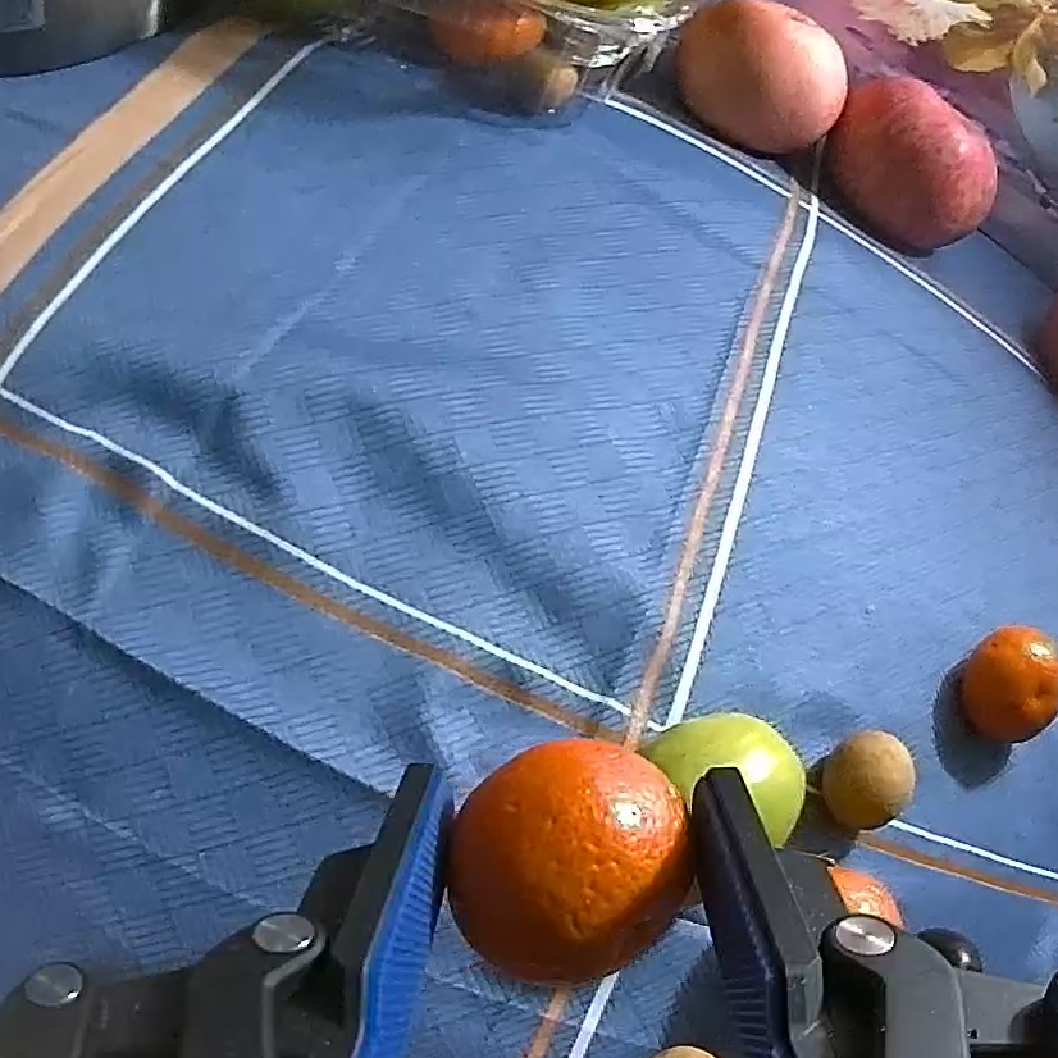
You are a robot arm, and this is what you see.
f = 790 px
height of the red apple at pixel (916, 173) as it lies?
about 2.1 inches
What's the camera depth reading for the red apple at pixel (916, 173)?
about 10.6 inches
